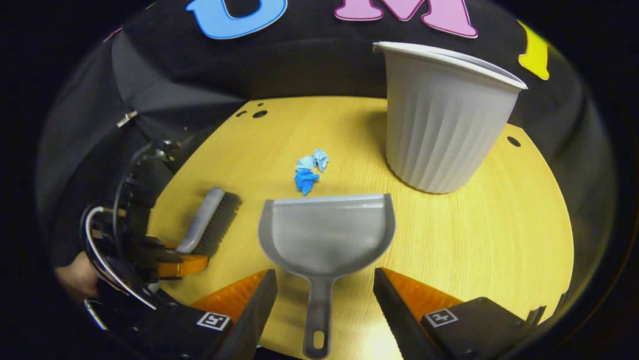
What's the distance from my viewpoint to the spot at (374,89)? Seen from the camera, the spot at (374,89) lies at a depth of 22.2 inches.
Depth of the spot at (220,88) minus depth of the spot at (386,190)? The camera's distance to the spot at (220,88) is greater than its distance to the spot at (386,190) by 13.2 inches.
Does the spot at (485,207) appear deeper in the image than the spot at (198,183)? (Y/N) N.
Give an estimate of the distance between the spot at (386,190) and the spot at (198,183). The straight-line distance between the spot at (386,190) and the spot at (198,183) is 17.8 inches.
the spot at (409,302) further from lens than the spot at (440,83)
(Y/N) N.
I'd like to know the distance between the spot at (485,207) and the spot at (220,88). The segment joining the spot at (485,207) and the spot at (220,88) has a length of 38.8 inches.
